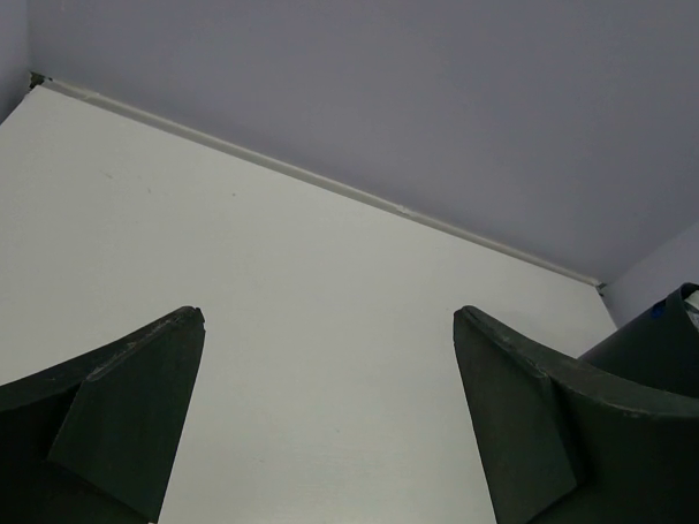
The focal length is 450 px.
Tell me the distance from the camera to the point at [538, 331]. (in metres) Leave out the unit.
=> 0.788
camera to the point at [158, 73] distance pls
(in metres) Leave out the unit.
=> 0.666
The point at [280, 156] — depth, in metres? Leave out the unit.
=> 0.778
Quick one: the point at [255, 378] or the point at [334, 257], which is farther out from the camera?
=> point at [334, 257]
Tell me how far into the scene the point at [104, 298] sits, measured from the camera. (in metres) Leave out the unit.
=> 0.461
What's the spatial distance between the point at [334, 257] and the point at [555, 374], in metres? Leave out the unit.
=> 0.583
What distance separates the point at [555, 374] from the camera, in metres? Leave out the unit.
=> 0.087
